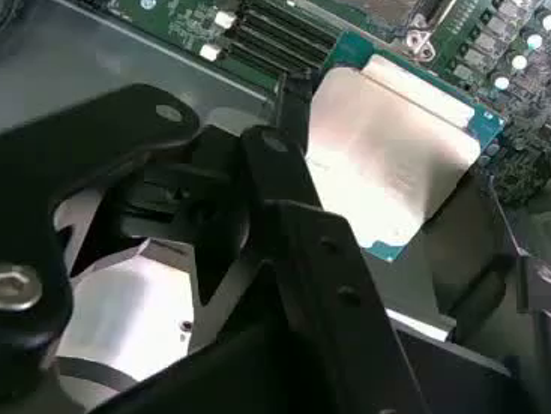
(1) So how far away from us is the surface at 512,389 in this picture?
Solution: 8.9 centimeters
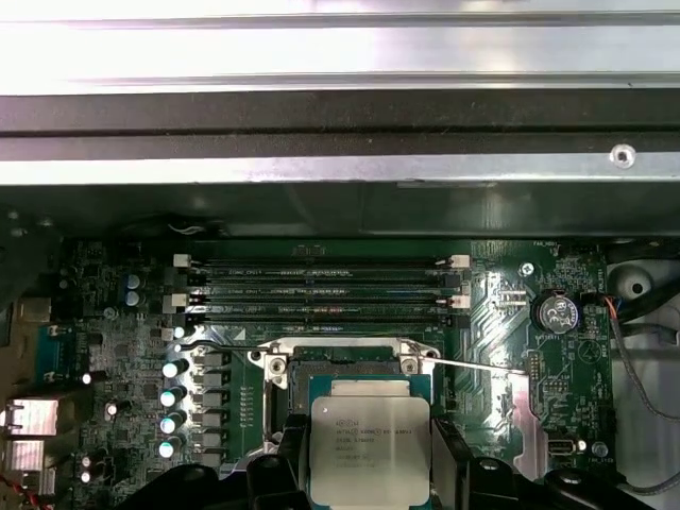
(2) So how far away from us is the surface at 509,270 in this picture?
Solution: 22.8 centimeters
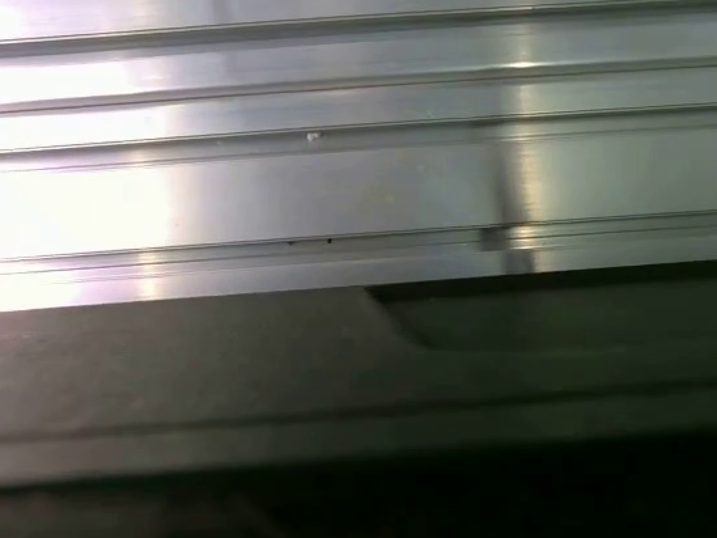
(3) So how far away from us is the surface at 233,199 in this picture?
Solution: 20.1 centimeters
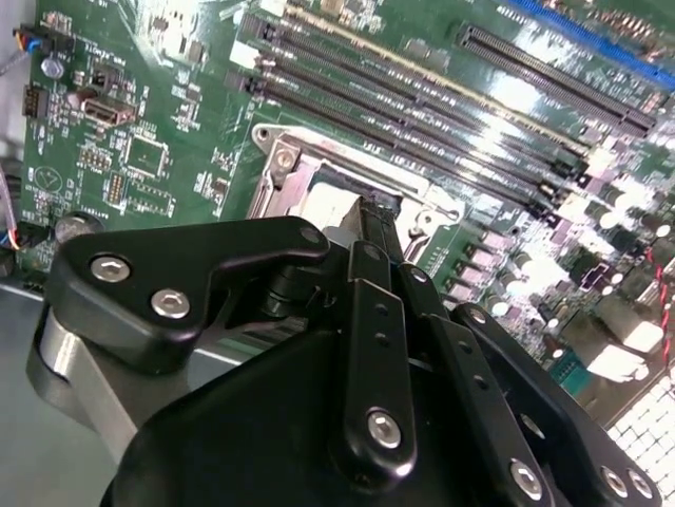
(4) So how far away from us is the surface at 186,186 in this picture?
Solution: 19.1 centimeters
